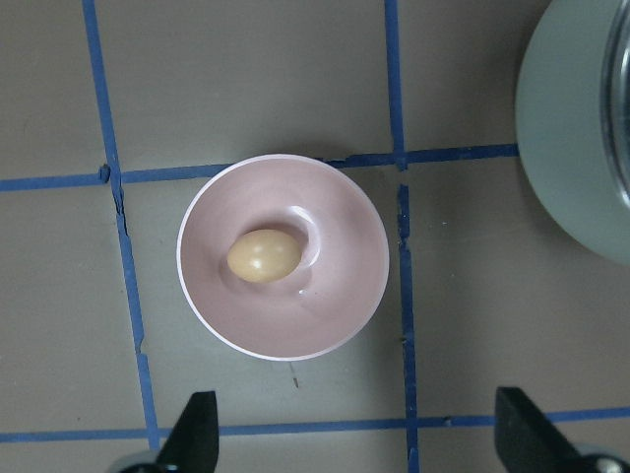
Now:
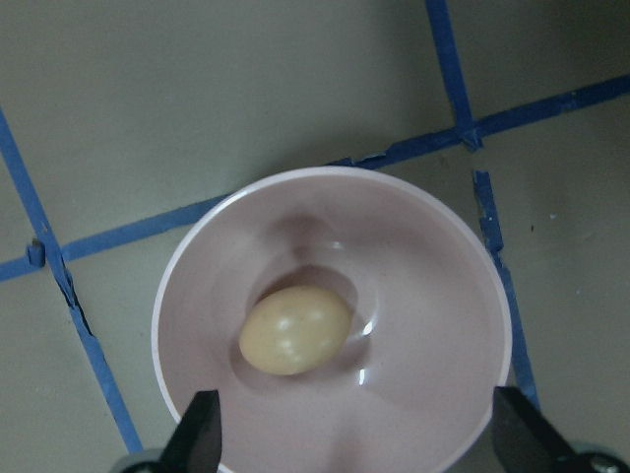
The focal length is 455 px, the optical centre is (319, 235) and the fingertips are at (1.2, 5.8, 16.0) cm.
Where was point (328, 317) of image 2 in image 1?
[286, 252]
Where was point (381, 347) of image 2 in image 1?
[315, 279]
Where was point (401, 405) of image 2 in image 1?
[317, 316]
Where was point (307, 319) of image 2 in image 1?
[273, 250]
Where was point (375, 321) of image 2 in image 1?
[314, 263]
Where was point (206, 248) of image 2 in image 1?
[219, 191]
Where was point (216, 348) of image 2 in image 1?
[211, 256]
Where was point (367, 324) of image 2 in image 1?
[309, 263]
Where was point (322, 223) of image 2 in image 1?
[296, 193]
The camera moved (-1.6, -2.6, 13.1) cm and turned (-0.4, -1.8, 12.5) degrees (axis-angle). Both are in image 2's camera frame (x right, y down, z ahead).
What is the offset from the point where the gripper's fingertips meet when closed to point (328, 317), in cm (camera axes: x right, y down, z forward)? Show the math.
In image 1: (286, 252)
Lens distortion: small
Without the rotation = (286, 252) rotated by (0.4, 1.8, -12.5) degrees = (304, 254)
Shift in y = 254 − 317 = -63 px
Pixels from centre = 254 − 235 = 19 px
Depth = (focal length × move down − pixels from centre × move ahead) ÷ shift = (455 × (-2.6) − 19 × 13.1) ÷ (-63) = (-1183 − 248.9) ÷ (-63) = -1431.9 ÷ (-63) = 22.7 cm
Right of the camera = (x − centre x) × depth ÷ focal length = (328 − 319) × 22.7 ÷ 455 = 0.4 cm
Down from the camera = (y − centre y) × depth ÷ focal length = (317 − 235) × 22.7 ÷ 455 = 4.1 cm
Offset = (right, down, depth) − fingertips = (0.4, 4.1, 22.7) − (1.2, 5.8, 16.0) = (-0.8, -1.7, 6.7) cm
Between the fingers? no
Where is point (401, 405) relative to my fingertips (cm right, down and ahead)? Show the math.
In image 1: (317, 316)
Lens distortion: small
Without the rotation = (317, 316) rotated by (0.4, 1.8, -12.5) degrees = (348, 310)
Shift in y = 310 − 405 = -95 px
Pixels from centre = 310 − 235 = 75 px
Depth = (focal length × move down − pixels from centre × move ahead) ÷ shift = (455 × (-2.6) − 75 × 13.1) ÷ (-95) = (-1183 − 982.5) ÷ (-95) = -2165.5 ÷ (-95) = 22.8 cm
Right of the camera = (x − centre x) × depth ÷ focal length = (401 − 319) × 22.8 ÷ 455 = 4.1 cm
Down from the camera = (y − centre y) × depth ÷ focal length = (405 − 235) × 22.8 ÷ 455 = 8.5 cm
Offset = (right, down, depth) − fingertips = (4.1, 8.5, 22.8) − (1.2, 5.8, 16.0) = (2.9, 2.7, 6.8) cm
Between the fingers? no
